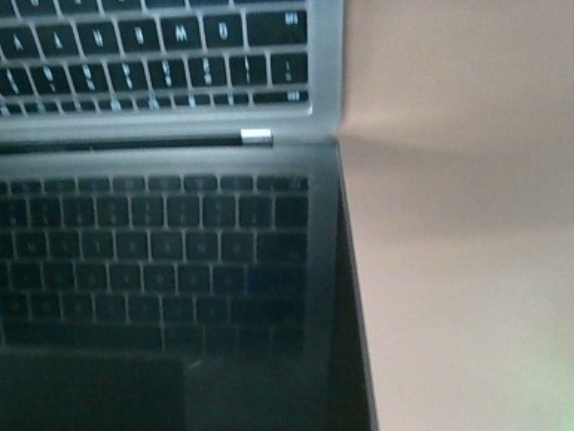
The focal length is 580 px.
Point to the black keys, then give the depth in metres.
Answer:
(86, 39), 0.263 metres

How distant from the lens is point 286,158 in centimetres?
28.7

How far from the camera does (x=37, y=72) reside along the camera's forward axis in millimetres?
272

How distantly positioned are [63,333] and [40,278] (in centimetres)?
3.5

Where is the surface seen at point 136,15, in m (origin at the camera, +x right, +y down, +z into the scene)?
(-0.066, -0.086, 0.257)

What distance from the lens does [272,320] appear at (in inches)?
7.97

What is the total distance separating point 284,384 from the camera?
0.588ft

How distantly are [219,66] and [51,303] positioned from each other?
0.427 ft

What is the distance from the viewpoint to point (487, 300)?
37.0 centimetres

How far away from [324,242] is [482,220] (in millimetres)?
138

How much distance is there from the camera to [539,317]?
1.243 feet

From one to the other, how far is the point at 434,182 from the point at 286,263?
127 mm

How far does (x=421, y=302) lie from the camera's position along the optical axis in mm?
372

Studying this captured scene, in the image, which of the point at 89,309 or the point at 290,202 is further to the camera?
the point at 290,202

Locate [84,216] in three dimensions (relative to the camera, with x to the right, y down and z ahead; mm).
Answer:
(-91, 1, 257)

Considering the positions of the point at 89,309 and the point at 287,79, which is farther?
the point at 287,79

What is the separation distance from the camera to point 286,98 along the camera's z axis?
0.281 m

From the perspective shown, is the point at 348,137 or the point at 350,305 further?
the point at 348,137
